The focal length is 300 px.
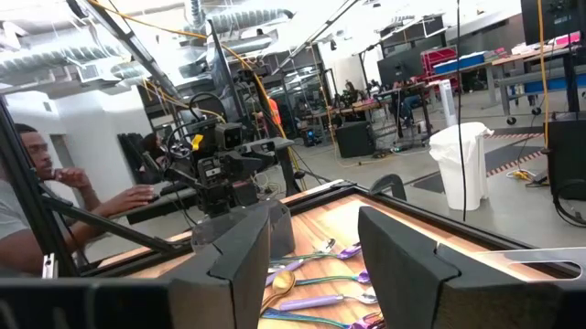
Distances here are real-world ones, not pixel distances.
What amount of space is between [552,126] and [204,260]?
2613mm

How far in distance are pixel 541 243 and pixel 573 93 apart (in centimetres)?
193.5

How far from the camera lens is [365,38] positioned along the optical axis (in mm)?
5853

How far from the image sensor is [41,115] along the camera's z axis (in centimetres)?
489.8

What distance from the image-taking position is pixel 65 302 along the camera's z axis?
0.114ft

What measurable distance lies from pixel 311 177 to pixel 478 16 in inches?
156.90

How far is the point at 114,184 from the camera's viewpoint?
17.699ft

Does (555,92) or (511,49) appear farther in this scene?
(511,49)

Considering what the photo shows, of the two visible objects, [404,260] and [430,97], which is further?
[430,97]

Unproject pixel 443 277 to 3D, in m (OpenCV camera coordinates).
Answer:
(0.031, 0.023, 0.060)

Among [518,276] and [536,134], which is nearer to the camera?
[518,276]

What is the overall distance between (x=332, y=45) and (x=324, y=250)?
5.980 meters

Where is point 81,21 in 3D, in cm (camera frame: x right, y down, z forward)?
(-298.9, -205.7, 417.3)

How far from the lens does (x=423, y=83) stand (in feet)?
15.203

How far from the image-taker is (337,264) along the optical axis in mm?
508

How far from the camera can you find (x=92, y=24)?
425.6 cm

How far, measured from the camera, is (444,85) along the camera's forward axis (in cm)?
475.2
